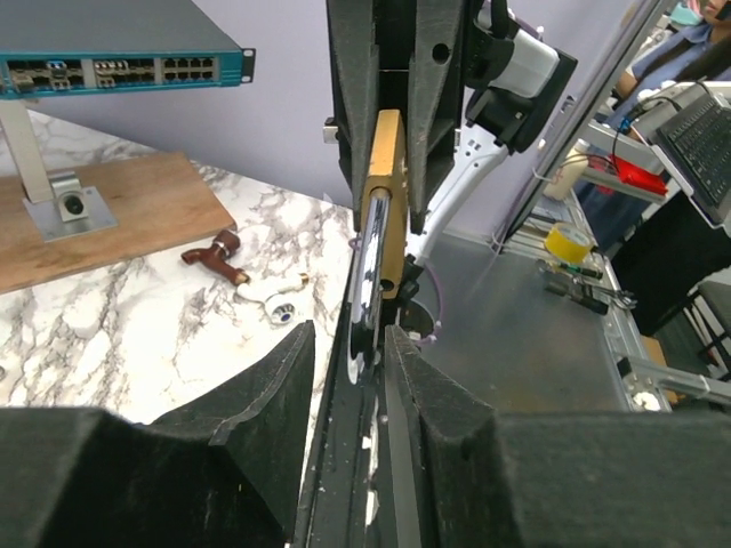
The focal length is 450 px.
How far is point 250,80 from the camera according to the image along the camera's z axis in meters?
0.551

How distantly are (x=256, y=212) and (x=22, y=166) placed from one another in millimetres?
345

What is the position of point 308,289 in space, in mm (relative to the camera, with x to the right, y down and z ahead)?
(-97, 16, 726)

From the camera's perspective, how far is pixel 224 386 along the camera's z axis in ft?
0.307

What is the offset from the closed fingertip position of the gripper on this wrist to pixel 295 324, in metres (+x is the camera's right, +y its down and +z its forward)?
(-0.103, 0.049, 0.521)

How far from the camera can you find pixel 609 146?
2.521 feet

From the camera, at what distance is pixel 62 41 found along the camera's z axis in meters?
0.425

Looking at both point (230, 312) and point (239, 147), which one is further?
point (239, 147)

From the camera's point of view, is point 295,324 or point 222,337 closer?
point 222,337

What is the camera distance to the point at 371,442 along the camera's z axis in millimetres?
579

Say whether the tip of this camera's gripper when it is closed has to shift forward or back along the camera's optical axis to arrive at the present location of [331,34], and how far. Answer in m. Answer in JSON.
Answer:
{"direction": "forward", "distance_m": 0.065}

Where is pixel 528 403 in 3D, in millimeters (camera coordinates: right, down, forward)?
(249, 193, 694)

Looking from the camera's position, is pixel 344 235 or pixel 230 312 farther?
pixel 344 235

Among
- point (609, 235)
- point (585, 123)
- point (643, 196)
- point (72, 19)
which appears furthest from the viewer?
point (609, 235)

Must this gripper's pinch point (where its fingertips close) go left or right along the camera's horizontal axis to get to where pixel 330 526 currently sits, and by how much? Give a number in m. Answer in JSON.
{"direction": "left", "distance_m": 0.036}

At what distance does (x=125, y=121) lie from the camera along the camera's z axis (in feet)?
2.781

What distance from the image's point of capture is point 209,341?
2.002ft

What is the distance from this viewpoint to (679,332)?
92.78 inches

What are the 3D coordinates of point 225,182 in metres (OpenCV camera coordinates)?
(-0.271, -0.185, 0.847)

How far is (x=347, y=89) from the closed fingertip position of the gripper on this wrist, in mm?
119

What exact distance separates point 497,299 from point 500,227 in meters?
0.175

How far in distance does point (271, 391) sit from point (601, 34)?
804 millimetres

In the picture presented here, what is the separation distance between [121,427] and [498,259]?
0.935 metres

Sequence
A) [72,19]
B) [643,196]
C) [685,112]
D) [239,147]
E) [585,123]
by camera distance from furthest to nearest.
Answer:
[643,196] → [239,147] → [585,123] → [685,112] → [72,19]

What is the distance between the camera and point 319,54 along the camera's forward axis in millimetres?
737

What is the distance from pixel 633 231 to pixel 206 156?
1.484m

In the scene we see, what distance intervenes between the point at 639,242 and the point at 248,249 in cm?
140.3
